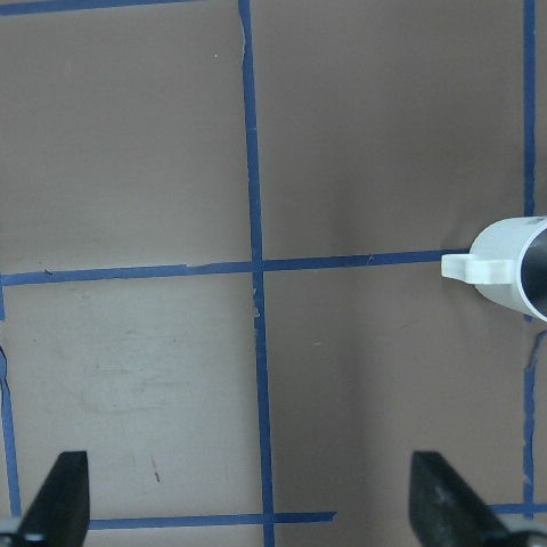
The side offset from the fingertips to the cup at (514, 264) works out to 20.7 cm right.
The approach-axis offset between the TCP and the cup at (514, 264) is 22.5 cm.
